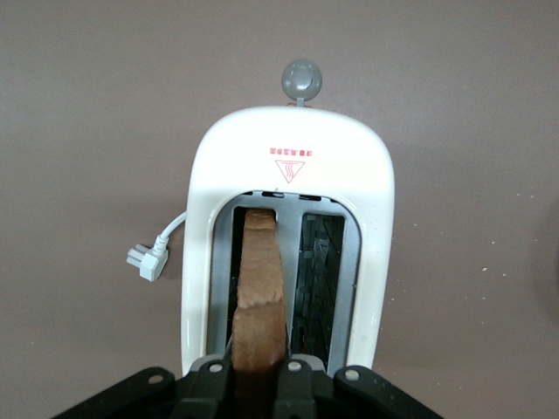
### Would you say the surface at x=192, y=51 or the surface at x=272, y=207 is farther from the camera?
The surface at x=192, y=51.

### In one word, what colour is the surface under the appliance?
brown

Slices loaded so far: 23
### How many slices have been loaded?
23 slices

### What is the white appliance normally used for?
toasting bread

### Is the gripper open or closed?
partly open, around the brown slice

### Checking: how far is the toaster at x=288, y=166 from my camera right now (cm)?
19.2 centimetres from the camera.

